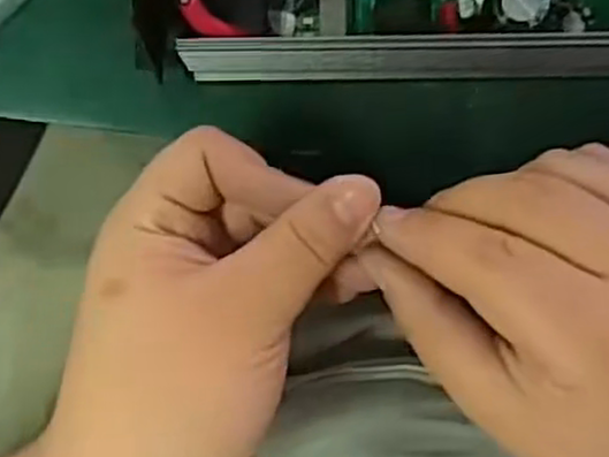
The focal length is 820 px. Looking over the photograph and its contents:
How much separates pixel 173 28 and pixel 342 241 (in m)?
0.085

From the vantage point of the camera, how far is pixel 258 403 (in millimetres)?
242

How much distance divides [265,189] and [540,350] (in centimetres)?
9.2

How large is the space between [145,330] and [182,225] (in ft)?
0.120

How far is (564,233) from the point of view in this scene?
0.735ft

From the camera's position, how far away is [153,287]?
0.235m

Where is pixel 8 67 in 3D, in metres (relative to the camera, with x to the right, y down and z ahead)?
(-0.122, -0.066, 0.332)

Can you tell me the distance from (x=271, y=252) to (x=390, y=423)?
0.436ft

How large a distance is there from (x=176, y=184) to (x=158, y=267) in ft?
0.090

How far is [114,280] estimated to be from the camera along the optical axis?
0.787 feet

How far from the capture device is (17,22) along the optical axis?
0.321 m

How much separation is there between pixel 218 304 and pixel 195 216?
1.29 inches

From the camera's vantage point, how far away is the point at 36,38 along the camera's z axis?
328mm

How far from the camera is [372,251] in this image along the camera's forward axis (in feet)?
0.823

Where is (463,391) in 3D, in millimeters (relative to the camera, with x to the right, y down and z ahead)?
(46, 47, 244)

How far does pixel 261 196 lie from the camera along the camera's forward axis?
0.254 m

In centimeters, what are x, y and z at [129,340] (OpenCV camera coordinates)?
(-5.0, 3.1, 23.4)

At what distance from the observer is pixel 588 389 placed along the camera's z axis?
0.699 feet
